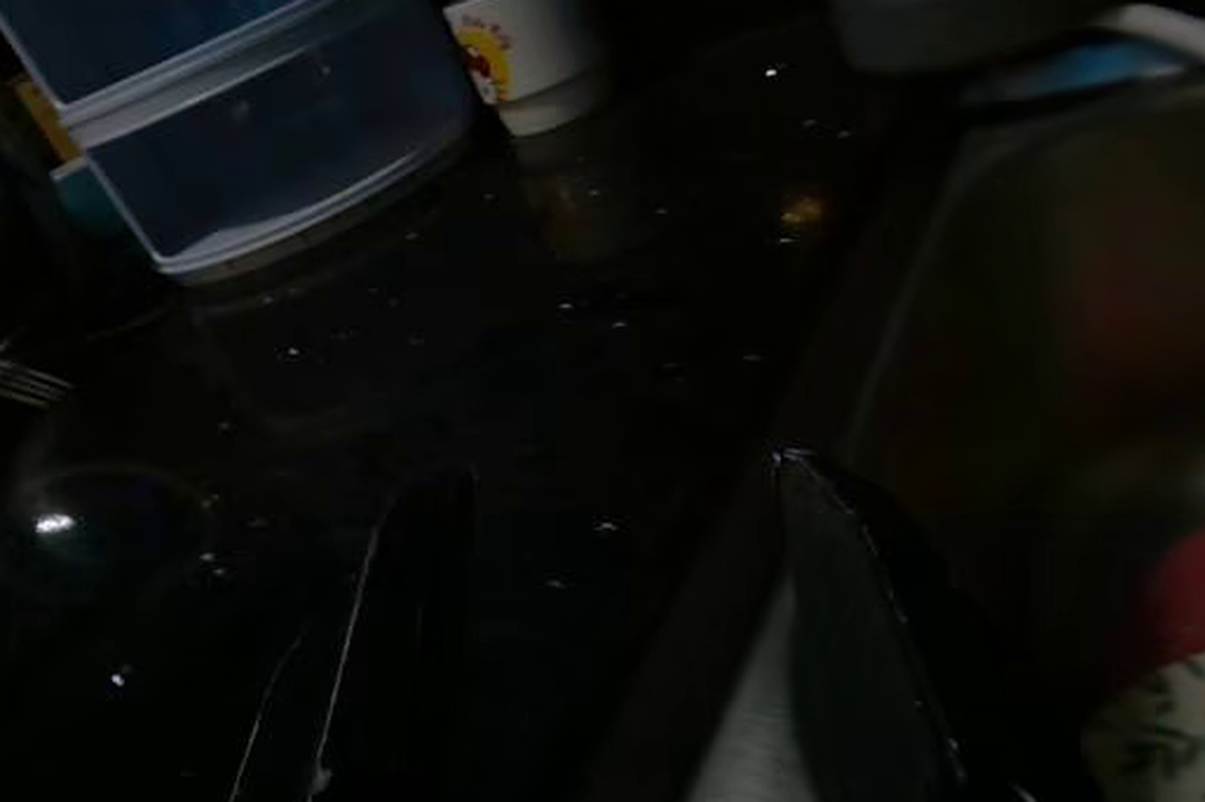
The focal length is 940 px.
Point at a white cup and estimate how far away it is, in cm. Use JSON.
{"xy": [526, 29], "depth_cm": 52.1}
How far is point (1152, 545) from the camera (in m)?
0.392
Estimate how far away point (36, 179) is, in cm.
58.3
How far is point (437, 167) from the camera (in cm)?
57.1
